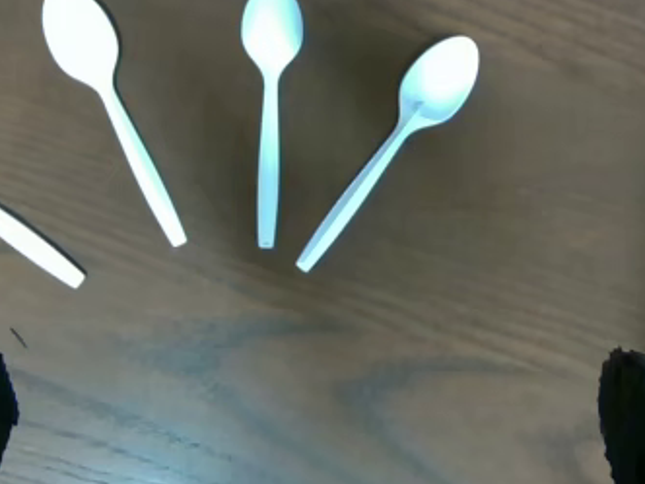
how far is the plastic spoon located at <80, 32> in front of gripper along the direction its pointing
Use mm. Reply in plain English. The forward offset of the plastic spoon located at <80, 32> from the gripper's fingertips along the tool axis is 290 mm.
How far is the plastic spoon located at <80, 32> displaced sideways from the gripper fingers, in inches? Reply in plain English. With respect to the gripper tips, the lateral displacement of the plastic spoon located at <80, 32> is 5.0 in to the left.
